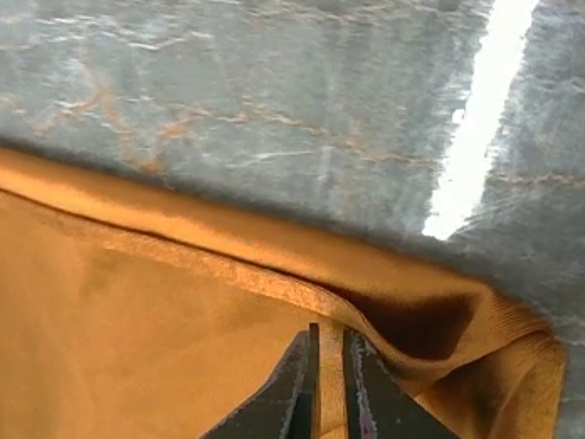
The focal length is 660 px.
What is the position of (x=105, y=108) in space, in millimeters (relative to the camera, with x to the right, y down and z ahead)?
(-54, -32, 197)

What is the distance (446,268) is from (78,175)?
0.120 m

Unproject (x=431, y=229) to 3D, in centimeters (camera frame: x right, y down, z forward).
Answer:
(3.1, 0.2, 14.4)

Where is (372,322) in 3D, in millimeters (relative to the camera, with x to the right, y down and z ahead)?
(18, 23, 148)

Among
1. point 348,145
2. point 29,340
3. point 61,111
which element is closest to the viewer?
point 348,145

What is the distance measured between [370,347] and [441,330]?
16 millimetres

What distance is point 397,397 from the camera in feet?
0.339

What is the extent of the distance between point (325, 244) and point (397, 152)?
0.028m

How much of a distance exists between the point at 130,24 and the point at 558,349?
0.135m

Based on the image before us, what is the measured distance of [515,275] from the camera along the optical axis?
0.134 meters

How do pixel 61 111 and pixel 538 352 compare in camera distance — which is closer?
pixel 538 352

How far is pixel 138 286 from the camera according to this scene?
20.2cm

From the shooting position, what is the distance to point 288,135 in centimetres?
16.0

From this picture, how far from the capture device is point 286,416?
0.096 meters

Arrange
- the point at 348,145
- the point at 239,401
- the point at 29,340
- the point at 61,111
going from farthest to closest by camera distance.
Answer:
the point at 29,340 > the point at 61,111 > the point at 348,145 > the point at 239,401

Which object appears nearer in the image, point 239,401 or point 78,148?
point 239,401

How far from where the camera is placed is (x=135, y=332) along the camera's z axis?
0.211m

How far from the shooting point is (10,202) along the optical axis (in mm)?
224

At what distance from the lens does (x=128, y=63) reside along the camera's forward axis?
0.186 meters

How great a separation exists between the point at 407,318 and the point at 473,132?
0.141 feet

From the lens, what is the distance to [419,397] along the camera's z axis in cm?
10.2

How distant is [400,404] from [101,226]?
4.95 inches

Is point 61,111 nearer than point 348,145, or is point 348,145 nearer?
point 348,145
